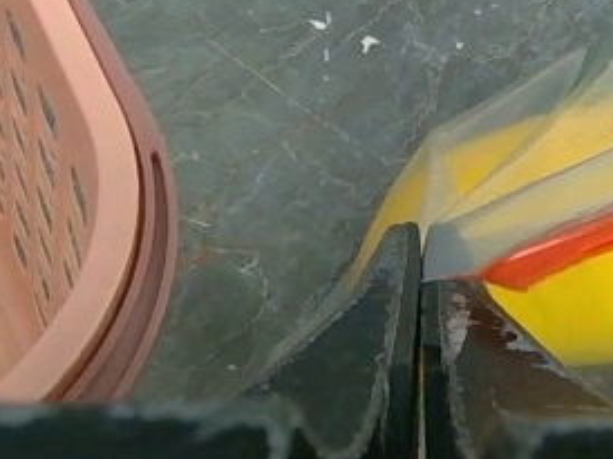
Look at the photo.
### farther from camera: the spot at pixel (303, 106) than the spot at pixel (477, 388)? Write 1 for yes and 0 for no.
1

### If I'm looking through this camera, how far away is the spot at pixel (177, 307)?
336 mm, roughly.

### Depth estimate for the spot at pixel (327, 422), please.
75 mm, roughly.

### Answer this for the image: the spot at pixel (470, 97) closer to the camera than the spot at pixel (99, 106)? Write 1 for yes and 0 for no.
0

